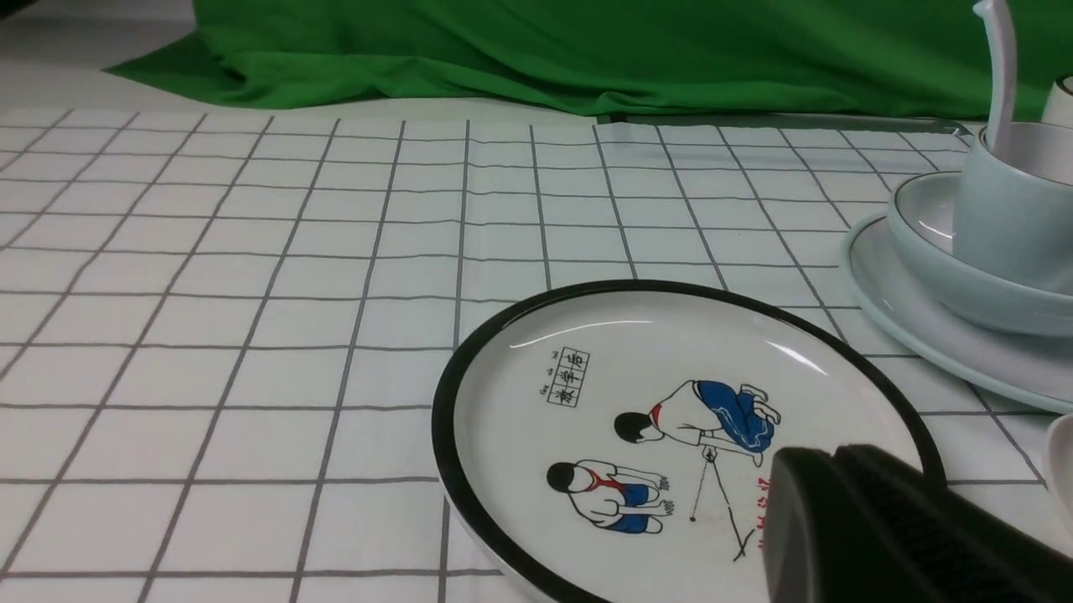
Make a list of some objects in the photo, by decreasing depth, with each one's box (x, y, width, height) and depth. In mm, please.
- green cloth: [110, 0, 963, 119], 605 mm
- light blue bowl: [887, 172, 186, 165], 410 mm
- white spoon: [972, 0, 46, 161], 351 mm
- light blue cup: [952, 122, 121, 172], 348 mm
- white dish: [841, 214, 232, 199], 348 mm
- white plate with black rim: [432, 281, 512, 322], 300 mm

